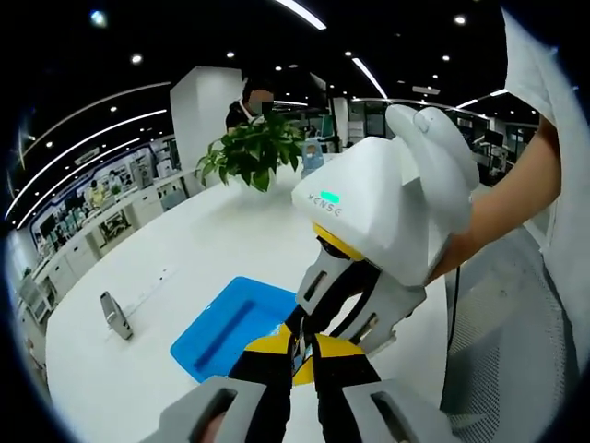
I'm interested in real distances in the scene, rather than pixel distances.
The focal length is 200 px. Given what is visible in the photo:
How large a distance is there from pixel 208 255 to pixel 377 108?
5804 mm

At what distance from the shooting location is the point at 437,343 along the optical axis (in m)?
0.201

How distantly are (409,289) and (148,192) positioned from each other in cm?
264.1

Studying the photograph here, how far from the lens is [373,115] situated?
14.663 feet

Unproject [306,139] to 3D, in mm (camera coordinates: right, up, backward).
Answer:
(4, 365, -658)

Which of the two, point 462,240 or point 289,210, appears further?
point 289,210

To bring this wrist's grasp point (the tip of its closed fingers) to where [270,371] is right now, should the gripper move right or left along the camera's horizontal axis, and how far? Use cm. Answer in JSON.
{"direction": "left", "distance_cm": 1.7}

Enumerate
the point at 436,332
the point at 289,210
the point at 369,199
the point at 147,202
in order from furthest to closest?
the point at 147,202 > the point at 289,210 > the point at 436,332 > the point at 369,199

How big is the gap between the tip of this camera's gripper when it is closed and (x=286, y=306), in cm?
16.7

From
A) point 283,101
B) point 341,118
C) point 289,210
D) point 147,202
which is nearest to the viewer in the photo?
point 289,210

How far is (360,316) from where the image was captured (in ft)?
0.380

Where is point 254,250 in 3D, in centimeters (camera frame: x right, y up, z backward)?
(-12.0, -3.0, -45.3)

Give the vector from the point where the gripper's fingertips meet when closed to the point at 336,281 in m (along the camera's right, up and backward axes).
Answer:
(0.018, 0.028, -0.017)

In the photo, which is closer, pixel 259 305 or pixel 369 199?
pixel 369 199

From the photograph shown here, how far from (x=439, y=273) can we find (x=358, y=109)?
5897mm

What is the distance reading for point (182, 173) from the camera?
2401 millimetres

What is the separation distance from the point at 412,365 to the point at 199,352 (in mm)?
294

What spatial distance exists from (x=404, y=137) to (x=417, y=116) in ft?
0.036

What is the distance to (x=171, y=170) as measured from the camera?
2515 millimetres

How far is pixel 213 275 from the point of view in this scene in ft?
1.275

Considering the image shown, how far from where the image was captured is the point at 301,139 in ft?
2.088

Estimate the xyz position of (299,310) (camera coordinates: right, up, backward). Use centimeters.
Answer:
(-0.5, -5.9, -15.2)

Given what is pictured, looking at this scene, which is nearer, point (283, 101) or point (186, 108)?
point (186, 108)

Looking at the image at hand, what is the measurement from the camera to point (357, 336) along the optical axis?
0.116 meters

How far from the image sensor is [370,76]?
3423 mm

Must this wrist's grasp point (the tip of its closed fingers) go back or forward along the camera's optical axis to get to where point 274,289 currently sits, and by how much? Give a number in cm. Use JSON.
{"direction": "forward", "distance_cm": 15.4}

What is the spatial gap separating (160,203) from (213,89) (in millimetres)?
1818
